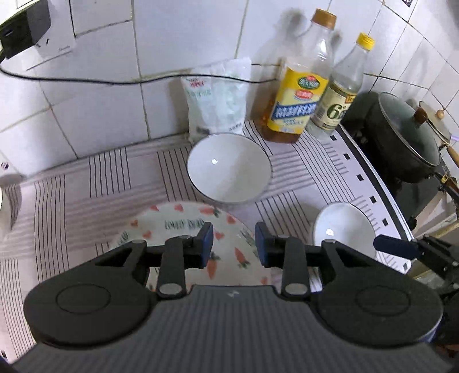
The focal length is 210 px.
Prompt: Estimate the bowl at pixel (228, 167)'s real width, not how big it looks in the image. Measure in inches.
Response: Roughly 4.6 inches.

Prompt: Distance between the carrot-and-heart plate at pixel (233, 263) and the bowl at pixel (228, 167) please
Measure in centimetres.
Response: About 15.4 centimetres apart.

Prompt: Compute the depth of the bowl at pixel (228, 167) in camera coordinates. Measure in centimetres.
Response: Maybe 34.2 centimetres.

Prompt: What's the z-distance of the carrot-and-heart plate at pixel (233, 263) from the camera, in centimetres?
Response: Approximately 24.6 centimetres.

